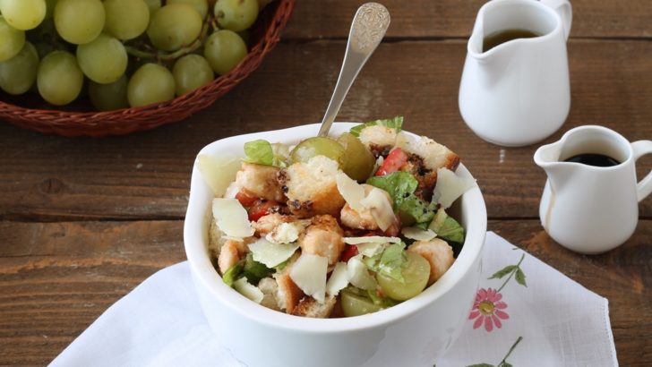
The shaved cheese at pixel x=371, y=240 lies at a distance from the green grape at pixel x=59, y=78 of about 25.4 cm.
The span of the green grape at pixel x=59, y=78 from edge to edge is 2.6 cm.
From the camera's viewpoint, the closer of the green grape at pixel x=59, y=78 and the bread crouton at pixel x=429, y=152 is the bread crouton.
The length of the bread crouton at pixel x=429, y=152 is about 2.9 cm.
